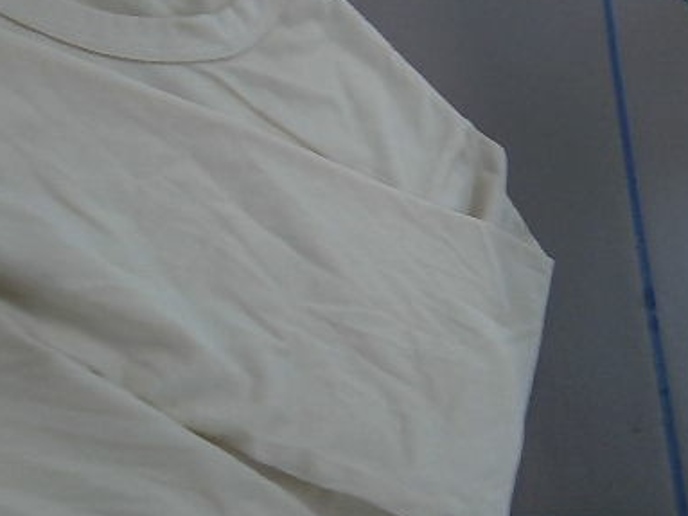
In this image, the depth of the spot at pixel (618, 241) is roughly 49.5 cm.
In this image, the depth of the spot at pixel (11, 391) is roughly 24.5 cm.
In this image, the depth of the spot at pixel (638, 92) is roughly 56.3 cm.
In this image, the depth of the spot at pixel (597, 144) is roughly 50.8 cm.
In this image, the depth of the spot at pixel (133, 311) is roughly 27.2 cm.
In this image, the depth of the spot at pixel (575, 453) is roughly 41.5 cm.
